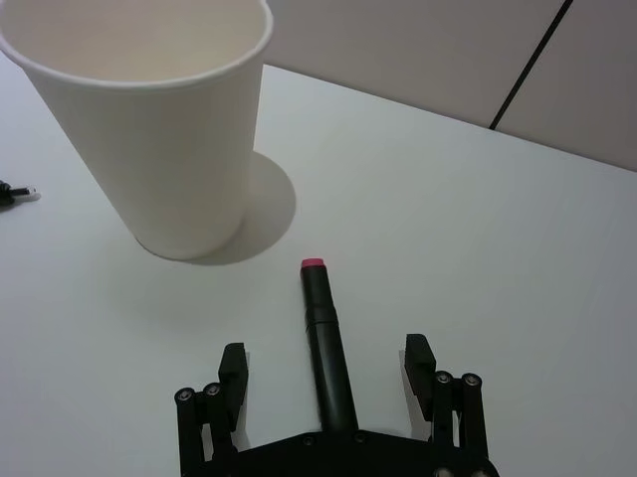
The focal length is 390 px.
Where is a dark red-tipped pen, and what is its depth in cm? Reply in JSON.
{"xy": [336, 411], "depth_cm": 16.4}
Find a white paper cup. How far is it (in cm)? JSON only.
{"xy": [149, 83], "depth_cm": 11.3}
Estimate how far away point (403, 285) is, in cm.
22.4
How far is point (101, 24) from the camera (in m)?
0.162
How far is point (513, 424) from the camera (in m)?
0.192
